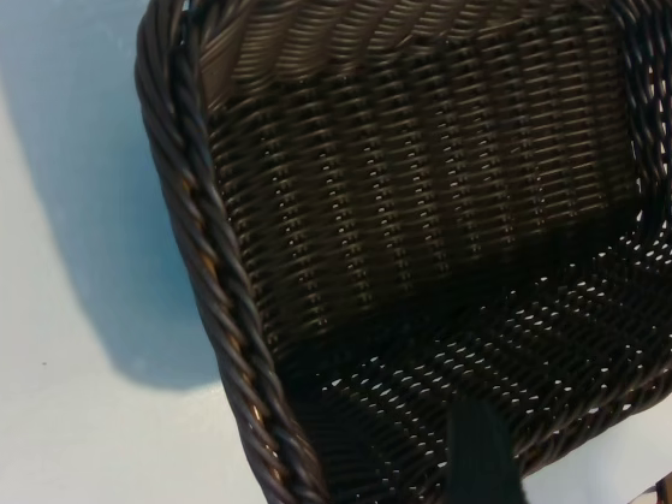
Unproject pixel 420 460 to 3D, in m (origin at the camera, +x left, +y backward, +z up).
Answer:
(-0.031, -0.229, -0.075)

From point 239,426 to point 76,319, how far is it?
3.91 inches

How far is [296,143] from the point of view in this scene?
0.258 metres

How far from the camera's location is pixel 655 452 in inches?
17.27

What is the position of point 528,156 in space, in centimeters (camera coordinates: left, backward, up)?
(-9.5, -30.5, 4.7)

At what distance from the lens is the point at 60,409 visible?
0.825ft

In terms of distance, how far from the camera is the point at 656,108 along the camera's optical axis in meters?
0.309

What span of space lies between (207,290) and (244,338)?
1.8 cm

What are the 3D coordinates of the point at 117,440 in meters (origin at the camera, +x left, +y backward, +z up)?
(0.092, -0.266, -0.079)

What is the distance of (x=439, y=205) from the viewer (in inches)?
11.49

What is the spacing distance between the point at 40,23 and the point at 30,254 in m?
0.083

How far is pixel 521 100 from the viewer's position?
0.973 feet

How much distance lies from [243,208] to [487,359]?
125mm

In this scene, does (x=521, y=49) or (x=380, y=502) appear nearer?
(x=380, y=502)

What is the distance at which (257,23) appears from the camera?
188mm

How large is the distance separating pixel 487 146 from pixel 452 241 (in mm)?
48

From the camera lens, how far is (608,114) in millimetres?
314

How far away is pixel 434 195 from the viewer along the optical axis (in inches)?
11.40

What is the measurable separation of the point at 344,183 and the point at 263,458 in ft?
0.416

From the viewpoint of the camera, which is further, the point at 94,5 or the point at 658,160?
the point at 658,160

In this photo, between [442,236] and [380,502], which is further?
[442,236]
